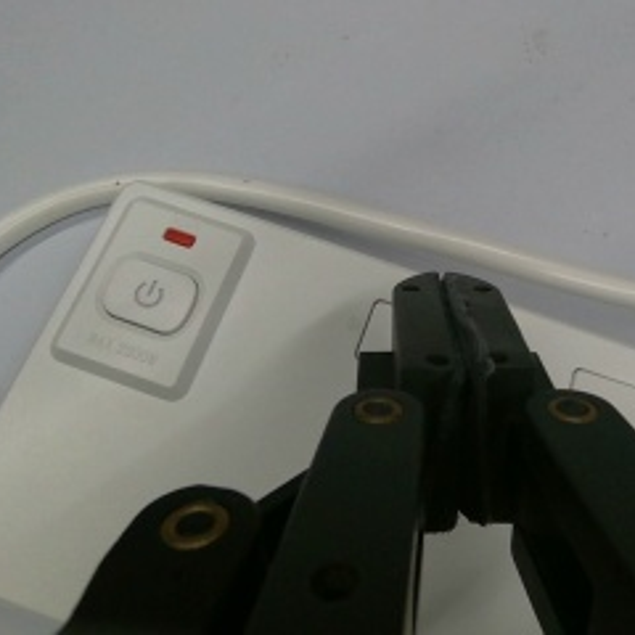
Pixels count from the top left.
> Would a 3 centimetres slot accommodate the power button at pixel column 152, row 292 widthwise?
Yes
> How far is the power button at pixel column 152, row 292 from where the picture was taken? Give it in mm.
Roughly 117 millimetres
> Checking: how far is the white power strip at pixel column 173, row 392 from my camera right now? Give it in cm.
Roughly 11.3 centimetres
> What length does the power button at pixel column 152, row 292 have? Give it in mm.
Roughly 18 millimetres
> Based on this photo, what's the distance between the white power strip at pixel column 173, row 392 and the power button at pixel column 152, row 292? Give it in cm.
Roughly 2.1 centimetres
